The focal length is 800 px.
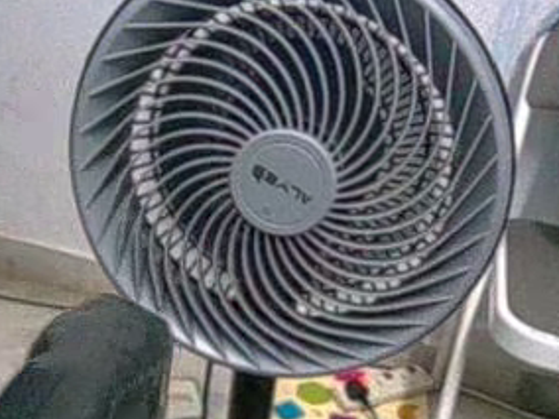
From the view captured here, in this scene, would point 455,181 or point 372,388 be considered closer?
point 455,181

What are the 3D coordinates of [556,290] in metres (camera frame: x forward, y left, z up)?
(0.925, -0.323, -0.095)

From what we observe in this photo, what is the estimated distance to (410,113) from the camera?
1.443 feet

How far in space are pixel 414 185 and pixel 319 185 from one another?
5.2 cm

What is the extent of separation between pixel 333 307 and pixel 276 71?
138 millimetres

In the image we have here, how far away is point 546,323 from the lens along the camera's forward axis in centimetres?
85.2

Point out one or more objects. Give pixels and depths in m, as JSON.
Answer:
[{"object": "standing fan", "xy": [288, 183], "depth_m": 0.450}]

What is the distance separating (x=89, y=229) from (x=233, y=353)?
0.113 meters

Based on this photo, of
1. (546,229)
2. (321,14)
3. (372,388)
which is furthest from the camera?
(372,388)

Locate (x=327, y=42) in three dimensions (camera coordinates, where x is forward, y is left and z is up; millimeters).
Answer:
(436, -26, 87)

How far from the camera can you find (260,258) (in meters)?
0.473

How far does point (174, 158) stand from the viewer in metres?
0.467

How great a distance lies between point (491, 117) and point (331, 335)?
0.505 feet

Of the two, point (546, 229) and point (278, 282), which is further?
point (546, 229)

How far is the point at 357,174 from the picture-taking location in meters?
0.448

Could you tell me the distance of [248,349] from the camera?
0.487 meters

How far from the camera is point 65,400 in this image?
0.230 ft

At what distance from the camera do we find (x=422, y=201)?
44.9 cm
